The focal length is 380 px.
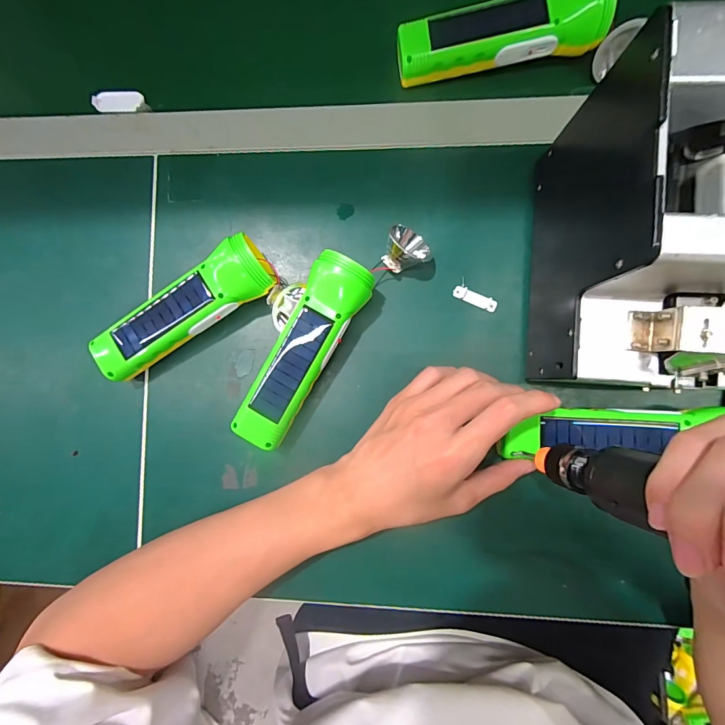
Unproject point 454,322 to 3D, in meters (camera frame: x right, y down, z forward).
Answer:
(0.079, -0.035, 0.336)

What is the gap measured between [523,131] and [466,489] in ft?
0.93

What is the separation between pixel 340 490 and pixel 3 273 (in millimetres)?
369

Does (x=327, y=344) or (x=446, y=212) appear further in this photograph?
(x=446, y=212)

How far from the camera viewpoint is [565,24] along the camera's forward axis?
0.31 meters

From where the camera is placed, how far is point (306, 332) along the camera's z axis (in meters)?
0.29

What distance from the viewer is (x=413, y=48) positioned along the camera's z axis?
12.70 inches

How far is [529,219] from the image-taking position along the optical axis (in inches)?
12.84

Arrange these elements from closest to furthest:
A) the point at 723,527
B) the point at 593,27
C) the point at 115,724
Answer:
the point at 723,527, the point at 115,724, the point at 593,27

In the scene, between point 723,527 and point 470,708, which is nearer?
point 723,527

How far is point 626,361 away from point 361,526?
21.1 centimetres

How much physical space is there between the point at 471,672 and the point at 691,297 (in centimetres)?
36.0

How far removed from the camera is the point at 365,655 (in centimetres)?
37.0

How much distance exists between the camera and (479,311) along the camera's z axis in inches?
13.00

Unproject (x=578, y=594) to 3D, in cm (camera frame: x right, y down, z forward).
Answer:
(17.2, 18.7, 31.1)

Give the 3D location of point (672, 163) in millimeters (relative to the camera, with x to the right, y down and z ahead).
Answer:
(194, -125, 253)

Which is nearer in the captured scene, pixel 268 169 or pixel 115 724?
pixel 115 724

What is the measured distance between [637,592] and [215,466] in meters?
0.36

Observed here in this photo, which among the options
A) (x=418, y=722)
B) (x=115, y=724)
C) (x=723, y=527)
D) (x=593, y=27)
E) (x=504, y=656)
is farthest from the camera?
(x=504, y=656)

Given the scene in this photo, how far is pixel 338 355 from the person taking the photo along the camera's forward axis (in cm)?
32.9

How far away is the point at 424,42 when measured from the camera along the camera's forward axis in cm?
32.1

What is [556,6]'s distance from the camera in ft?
1.03

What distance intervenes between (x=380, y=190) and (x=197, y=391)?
0.24 m
